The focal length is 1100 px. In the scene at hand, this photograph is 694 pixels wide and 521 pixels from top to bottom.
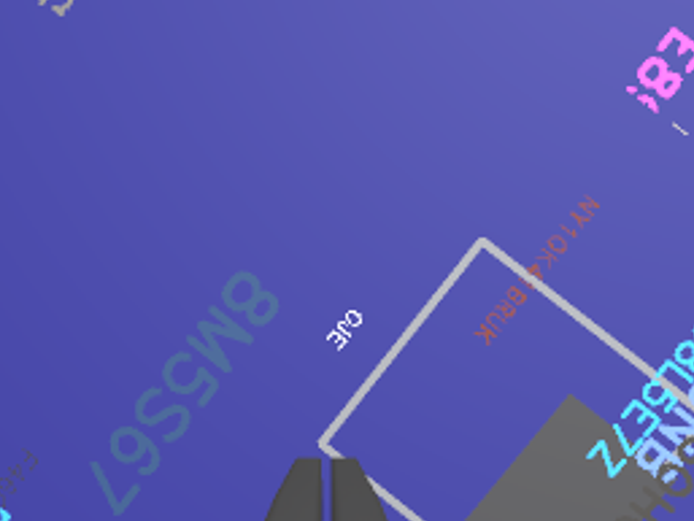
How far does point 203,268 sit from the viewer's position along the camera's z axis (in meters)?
0.237

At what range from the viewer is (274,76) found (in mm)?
235

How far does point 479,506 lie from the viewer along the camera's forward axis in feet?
0.755

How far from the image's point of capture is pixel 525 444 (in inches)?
9.01

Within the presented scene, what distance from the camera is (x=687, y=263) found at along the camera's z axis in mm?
225

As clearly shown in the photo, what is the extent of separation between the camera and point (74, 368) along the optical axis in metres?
0.240

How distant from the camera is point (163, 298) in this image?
23.8cm
